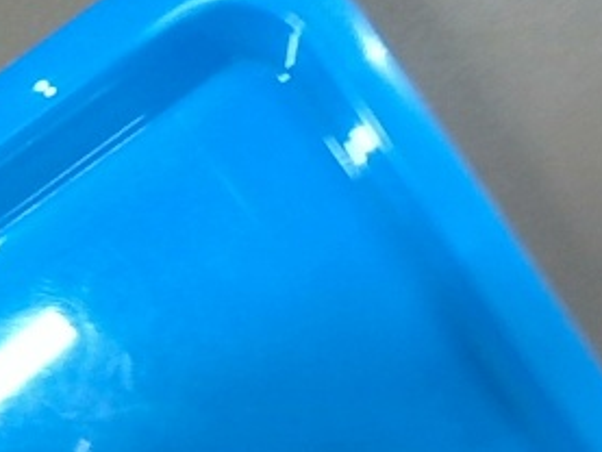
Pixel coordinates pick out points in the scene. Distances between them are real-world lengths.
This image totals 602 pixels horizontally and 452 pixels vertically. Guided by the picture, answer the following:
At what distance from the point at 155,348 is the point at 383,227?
0.238ft

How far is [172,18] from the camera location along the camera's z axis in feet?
0.686

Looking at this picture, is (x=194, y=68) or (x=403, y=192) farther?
(x=194, y=68)

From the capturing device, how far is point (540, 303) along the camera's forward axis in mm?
200

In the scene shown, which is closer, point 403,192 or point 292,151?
point 403,192

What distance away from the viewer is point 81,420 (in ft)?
0.814

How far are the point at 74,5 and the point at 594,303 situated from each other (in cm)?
16.4

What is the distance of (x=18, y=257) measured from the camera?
0.247 metres

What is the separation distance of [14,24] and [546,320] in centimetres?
16.2

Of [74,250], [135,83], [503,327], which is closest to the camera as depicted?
[503,327]

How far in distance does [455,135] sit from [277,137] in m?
0.049

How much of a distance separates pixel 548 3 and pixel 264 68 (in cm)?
8.0

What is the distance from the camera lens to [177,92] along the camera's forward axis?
0.774 ft

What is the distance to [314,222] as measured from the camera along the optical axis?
0.236 meters

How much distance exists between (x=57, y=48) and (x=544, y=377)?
140 millimetres

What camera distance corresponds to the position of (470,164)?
0.232 metres

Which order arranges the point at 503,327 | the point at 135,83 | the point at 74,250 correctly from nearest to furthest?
the point at 503,327, the point at 135,83, the point at 74,250

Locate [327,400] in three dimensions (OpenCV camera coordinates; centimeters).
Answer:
(0.8, 5.0, 23.9)

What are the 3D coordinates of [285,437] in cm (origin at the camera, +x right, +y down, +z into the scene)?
(-0.4, 6.1, 24.2)

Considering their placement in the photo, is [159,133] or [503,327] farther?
[159,133]

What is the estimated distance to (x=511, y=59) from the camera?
0.752ft

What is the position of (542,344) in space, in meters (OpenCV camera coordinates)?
(0.059, 0.029, 0.201)

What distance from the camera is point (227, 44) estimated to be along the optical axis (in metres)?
0.227
